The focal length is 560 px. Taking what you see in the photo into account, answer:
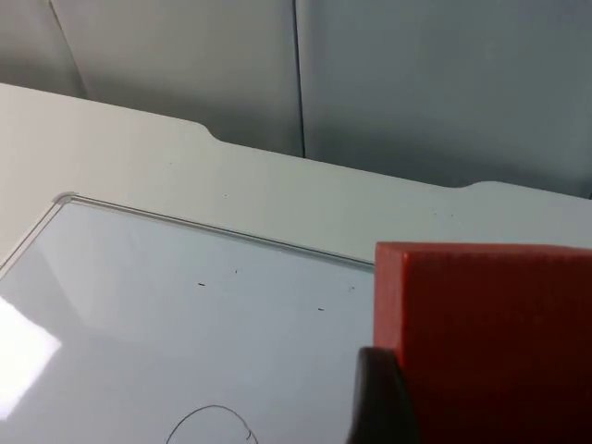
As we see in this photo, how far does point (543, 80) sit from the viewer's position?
64.1cm

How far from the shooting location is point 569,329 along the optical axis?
0.335ft

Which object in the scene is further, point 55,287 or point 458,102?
point 458,102

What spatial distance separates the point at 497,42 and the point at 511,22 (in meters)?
0.03

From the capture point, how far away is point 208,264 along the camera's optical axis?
0.66 m

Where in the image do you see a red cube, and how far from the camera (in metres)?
(486, 343), 0.103 metres

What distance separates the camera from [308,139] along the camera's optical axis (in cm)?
84.5

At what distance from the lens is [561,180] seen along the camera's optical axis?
739 millimetres

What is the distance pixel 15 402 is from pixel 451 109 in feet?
1.94

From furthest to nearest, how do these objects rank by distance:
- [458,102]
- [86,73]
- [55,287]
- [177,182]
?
[86,73], [177,182], [458,102], [55,287]

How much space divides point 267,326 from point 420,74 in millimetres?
357

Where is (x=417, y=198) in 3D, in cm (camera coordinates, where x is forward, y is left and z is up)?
(72.5, -15.7, 5.1)

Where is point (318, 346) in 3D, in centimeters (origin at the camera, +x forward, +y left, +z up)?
(57.8, -2.4, -11.1)

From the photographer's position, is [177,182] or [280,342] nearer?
[280,342]

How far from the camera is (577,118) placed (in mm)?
664

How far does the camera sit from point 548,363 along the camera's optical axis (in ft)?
0.34

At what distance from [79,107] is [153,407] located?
545 mm

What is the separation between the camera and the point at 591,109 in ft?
2.12
